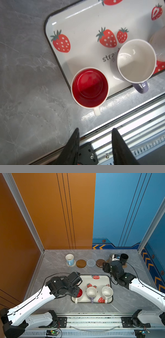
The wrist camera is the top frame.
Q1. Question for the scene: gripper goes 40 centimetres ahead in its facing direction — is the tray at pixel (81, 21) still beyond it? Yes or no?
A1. no

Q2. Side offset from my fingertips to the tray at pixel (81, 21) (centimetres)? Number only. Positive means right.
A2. -3.8

